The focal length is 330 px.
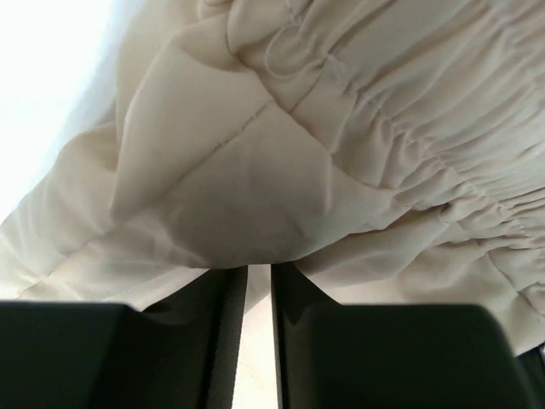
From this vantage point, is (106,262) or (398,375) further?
(106,262)

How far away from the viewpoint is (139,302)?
128mm

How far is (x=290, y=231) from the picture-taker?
0.078 m

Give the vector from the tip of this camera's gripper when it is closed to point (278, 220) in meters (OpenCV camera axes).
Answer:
(0.007, -0.014, -0.075)

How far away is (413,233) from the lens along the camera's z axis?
10.5 centimetres

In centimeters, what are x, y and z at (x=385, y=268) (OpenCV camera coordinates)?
(4.2, 2.2, 12.4)

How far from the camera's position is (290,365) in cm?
5.3

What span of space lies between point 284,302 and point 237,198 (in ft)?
0.104

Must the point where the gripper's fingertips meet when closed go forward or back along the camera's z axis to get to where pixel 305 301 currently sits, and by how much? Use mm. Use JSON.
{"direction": "back", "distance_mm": 68}

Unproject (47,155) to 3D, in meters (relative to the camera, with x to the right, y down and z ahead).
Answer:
(-0.071, -0.017, 0.104)

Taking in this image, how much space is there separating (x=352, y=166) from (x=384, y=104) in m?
0.014

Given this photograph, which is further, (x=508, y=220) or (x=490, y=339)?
(x=508, y=220)

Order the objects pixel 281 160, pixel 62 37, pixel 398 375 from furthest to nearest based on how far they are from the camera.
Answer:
pixel 62 37 > pixel 281 160 > pixel 398 375

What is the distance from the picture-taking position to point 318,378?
0.098 ft

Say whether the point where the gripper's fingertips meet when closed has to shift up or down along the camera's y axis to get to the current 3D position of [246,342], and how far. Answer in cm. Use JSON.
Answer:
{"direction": "down", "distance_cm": 6.8}

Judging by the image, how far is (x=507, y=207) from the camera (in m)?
0.092

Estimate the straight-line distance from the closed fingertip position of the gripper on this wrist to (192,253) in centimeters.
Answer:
6.9

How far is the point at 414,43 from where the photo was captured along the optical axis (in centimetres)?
5.8

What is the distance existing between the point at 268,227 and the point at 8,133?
0.084 meters

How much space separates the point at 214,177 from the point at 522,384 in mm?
51

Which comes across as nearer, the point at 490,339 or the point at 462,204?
the point at 490,339

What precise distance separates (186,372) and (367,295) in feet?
0.353

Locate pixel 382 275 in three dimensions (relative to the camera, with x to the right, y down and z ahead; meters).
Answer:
(0.043, 0.026, 0.129)

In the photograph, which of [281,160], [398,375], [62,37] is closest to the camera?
[398,375]

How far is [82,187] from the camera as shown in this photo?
7.2 centimetres

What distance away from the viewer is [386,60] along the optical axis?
0.059 meters

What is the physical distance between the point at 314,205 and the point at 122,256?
49 millimetres
